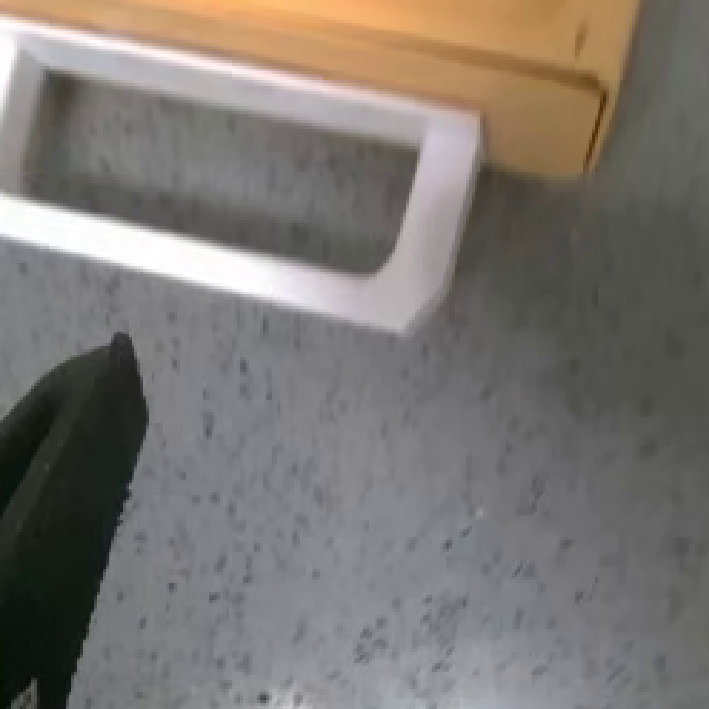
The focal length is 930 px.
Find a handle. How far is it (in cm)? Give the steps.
Location: (18, 50)
Edge pixels: (169, 276), (217, 59)
Span in pixels = √((217 - 169)² + (276 - 59)²) = 222 px
Real span ≈ 5.7 cm
Depth = focal length × real span / span in pixels = 930 × 5.7 / 222 = 23.9 cm
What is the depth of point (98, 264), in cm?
29.4
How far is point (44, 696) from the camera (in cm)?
9.1
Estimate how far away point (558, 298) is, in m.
0.277
